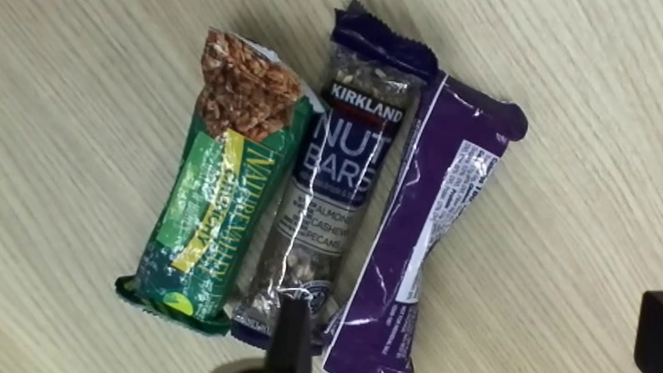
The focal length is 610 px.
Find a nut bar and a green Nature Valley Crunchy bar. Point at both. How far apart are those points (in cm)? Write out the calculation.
Nut bar: pixel (467, 124), depth: about 23.7 cm
Green Nature Valley Crunchy bar: pixel (256, 109), depth: about 23.6 cm
Gap across the image: about 8.2 cm
Depth gap = 23.7 - 23.6 = 0.1 cm
Straight-line distance = sqrt(gap across the image^2 + depth gap^2) = sqrt(8.2^2 + 0.1^2) = 8.2 cm
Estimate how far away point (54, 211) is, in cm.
28.1
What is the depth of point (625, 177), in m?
0.26
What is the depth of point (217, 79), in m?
0.24
